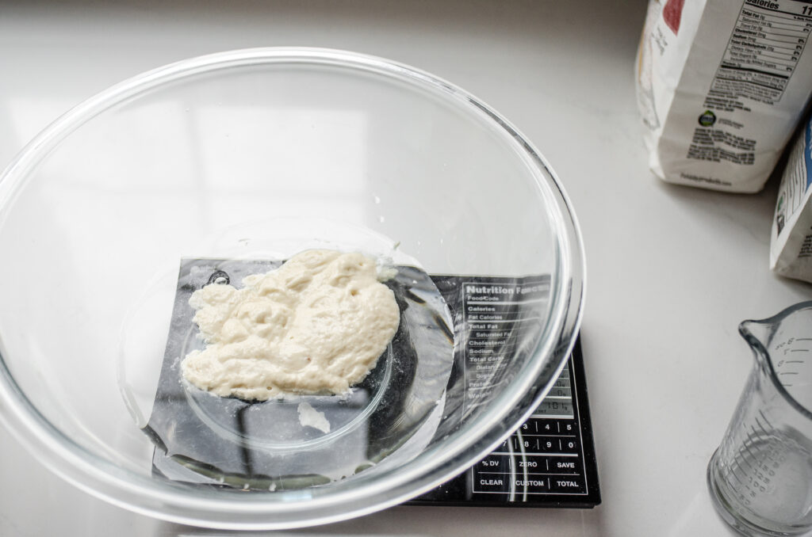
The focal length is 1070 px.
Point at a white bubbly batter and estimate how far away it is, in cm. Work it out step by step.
Position in the image: (293, 328)
Edges: (181, 363), (394, 298)
Apparent span = √((394 − 181)² + (363 − 298)²) = 223 px
Real span ≈ 13.1 cm
Depth = focal length × real span / apparent span = 1070 × 13.1 / 223 = 62.9 cm
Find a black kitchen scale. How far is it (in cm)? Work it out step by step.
Position in the image: (540, 439)
Edges: (492, 278), (543, 505)
Apparent span = √((543 − 492)² + (505 − 278)²) = 233 px
Real span ≈ 12.9 cm
Depth = focal length × real span / apparent span = 1070 × 12.9 / 233 = 59.2 cm
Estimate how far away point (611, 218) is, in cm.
73.1
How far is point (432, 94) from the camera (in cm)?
64.5
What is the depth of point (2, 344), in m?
0.55
